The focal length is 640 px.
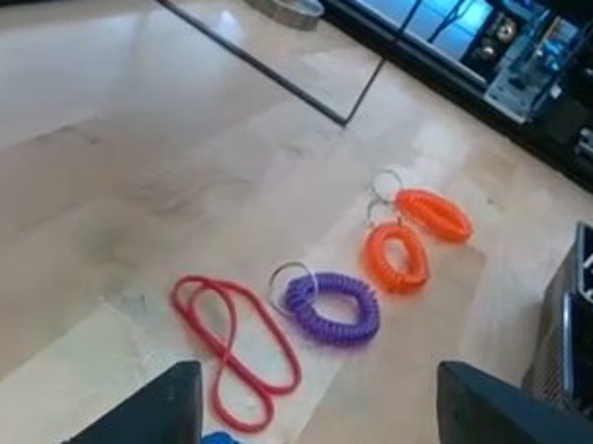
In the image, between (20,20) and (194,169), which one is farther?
(20,20)

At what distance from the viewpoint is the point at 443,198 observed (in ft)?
1.53

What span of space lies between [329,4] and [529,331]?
45.0 cm

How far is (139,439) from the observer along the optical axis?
7.3 cm

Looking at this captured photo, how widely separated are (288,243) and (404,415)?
0.11 metres

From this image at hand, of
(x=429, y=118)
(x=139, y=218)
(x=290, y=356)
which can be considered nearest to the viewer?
(x=290, y=356)

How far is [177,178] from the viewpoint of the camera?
342 millimetres

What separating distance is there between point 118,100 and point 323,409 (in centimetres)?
22.4

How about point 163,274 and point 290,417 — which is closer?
point 290,417

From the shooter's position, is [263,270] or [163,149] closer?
[263,270]

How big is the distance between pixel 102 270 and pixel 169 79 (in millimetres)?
200

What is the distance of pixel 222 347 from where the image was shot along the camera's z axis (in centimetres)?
26.1

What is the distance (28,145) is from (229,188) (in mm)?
109

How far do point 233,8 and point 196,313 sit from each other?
40.4 cm

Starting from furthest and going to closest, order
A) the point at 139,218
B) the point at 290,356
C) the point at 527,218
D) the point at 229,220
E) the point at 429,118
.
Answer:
the point at 429,118
the point at 527,218
the point at 229,220
the point at 139,218
the point at 290,356

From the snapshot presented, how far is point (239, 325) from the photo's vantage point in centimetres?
27.8

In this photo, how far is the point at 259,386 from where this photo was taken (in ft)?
0.83

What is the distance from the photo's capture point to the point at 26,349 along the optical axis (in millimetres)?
219

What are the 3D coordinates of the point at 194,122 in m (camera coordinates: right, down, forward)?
(-0.064, -0.062, 0.399)

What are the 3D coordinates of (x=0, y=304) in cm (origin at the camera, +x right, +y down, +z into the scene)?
(-11.0, 3.0, 22.7)

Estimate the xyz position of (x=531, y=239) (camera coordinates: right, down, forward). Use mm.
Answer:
(180, 14, 498)

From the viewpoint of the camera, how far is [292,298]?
11.96 inches

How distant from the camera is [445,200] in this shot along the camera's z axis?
466mm
